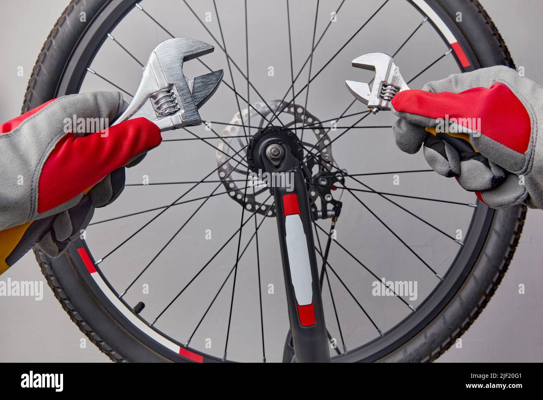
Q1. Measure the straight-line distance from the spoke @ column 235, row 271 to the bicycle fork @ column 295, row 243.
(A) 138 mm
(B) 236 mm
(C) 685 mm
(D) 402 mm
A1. (A)

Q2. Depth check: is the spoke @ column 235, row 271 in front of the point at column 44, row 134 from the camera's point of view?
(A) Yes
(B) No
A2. (B)

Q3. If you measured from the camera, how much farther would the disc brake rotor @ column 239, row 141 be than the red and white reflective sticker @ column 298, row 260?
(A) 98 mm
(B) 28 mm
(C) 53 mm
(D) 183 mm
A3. (D)

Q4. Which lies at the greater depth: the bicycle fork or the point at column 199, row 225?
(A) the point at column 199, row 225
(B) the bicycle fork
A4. (A)

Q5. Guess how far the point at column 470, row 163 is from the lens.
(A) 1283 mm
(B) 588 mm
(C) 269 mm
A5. (B)

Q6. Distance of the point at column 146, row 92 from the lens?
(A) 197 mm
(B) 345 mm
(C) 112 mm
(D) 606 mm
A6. (D)

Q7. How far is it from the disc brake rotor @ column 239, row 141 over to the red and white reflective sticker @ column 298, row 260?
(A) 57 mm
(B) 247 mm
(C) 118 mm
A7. (B)

